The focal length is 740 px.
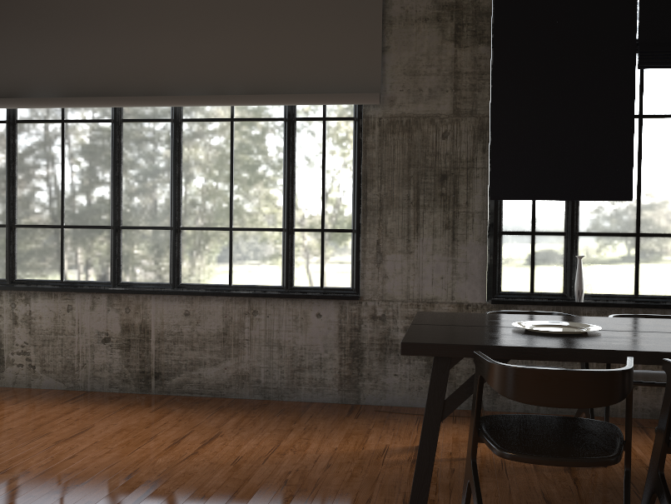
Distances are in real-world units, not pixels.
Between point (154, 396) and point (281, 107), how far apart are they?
298 cm

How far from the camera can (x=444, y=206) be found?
661 cm

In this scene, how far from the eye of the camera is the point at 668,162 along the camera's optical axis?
6.39 m

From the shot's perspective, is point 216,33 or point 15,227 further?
point 15,227

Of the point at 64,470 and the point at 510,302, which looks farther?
the point at 510,302

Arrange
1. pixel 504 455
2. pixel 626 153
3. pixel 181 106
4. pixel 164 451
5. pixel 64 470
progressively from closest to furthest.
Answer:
pixel 504 455 → pixel 64 470 → pixel 164 451 → pixel 626 153 → pixel 181 106

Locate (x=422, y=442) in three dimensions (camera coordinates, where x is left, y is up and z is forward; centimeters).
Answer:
(-46, -101, 391)

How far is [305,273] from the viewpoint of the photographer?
6944mm

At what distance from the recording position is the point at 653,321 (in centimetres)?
496

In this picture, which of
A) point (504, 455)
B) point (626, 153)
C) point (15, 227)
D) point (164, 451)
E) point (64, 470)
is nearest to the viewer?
point (504, 455)

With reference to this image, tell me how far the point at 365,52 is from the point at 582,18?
1.91 metres

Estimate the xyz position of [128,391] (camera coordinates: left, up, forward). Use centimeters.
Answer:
(200, -134, 715)

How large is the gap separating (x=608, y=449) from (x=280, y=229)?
4.13 metres

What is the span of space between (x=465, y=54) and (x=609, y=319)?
277 cm

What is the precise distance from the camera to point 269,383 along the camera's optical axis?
6.92m

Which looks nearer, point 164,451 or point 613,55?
point 164,451

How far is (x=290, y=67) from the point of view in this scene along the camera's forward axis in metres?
6.78

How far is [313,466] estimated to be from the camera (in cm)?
497

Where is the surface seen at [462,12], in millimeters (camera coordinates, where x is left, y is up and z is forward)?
(-1130, 2133, 6549)

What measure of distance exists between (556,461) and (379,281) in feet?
11.7

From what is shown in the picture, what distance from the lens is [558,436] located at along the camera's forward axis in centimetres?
360

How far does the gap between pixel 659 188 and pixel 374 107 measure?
2.61 metres

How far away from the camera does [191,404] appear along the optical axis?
264 inches
